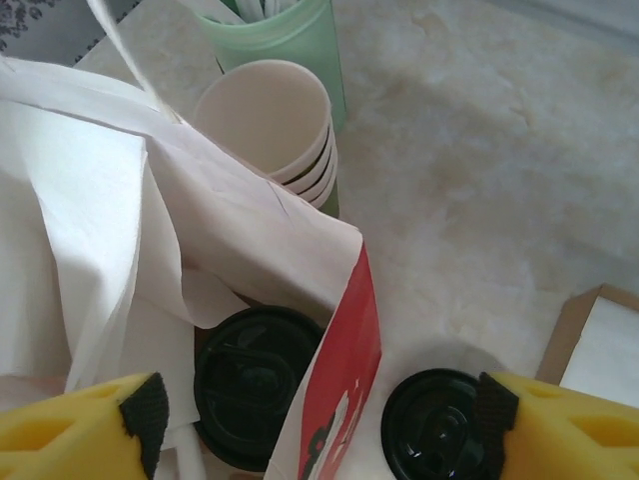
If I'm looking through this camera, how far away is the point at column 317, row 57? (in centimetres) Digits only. 31.4
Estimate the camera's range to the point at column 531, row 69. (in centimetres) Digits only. 39.9
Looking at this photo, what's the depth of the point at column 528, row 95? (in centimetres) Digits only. 38.9
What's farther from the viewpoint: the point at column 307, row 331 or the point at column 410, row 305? point at column 410, row 305
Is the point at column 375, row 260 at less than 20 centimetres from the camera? no
